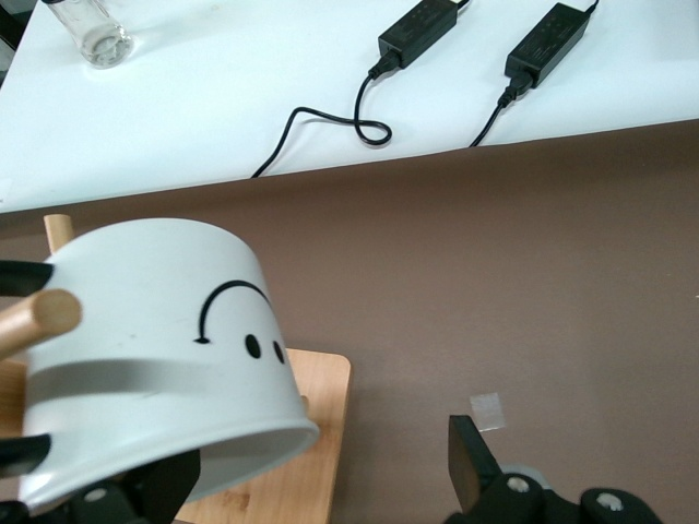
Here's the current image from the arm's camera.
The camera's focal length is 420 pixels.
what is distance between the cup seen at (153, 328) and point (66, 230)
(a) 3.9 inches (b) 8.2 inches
(a) 3.9 inches
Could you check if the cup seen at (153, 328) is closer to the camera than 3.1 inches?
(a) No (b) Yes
(a) No
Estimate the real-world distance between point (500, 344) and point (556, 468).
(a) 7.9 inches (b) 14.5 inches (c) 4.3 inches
(c) 4.3 inches
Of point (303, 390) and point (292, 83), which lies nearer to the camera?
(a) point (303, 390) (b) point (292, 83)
(a) point (303, 390)
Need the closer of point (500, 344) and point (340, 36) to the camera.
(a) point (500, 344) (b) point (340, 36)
(a) point (500, 344)
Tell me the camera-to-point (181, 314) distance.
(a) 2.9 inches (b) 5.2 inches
(b) 5.2 inches
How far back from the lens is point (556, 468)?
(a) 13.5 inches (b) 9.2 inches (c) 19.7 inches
(a) 13.5 inches
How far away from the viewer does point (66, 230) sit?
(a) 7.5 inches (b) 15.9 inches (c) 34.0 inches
(a) 7.5 inches
